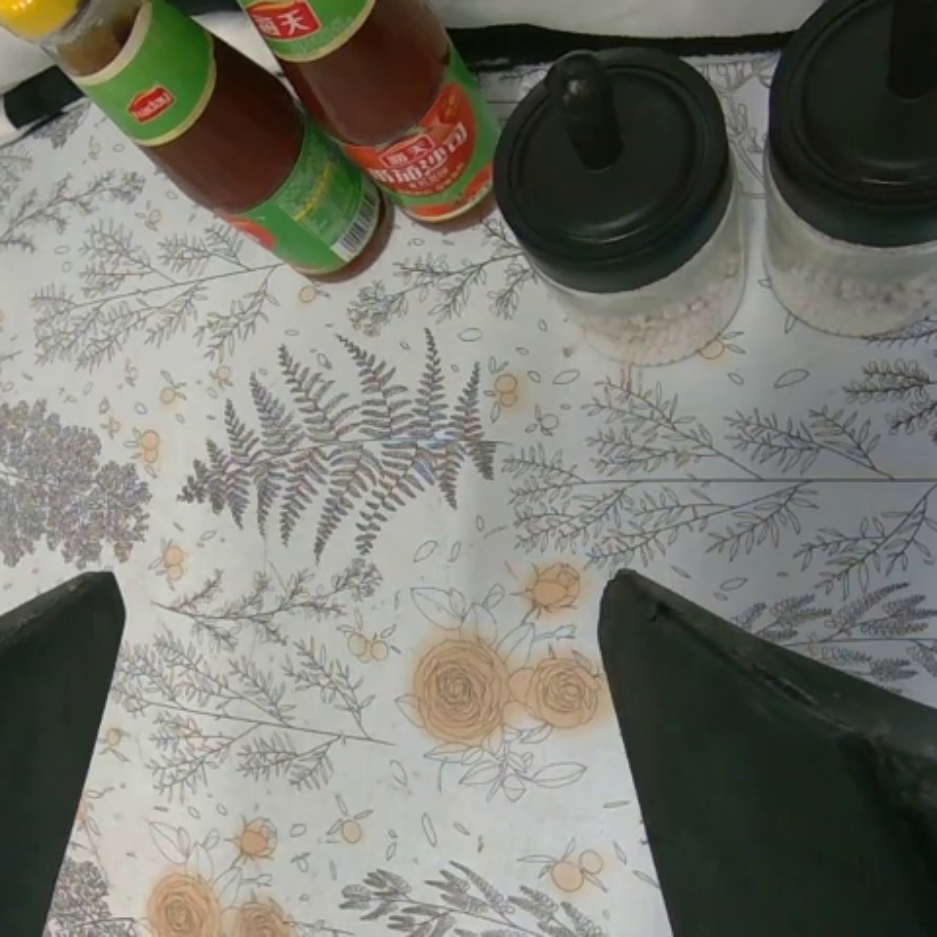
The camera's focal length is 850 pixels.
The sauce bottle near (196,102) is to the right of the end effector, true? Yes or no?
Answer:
No
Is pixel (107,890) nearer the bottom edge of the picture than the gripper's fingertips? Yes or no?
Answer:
Yes
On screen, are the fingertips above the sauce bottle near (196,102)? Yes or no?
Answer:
No
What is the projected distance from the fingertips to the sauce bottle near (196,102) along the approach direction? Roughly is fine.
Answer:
17cm
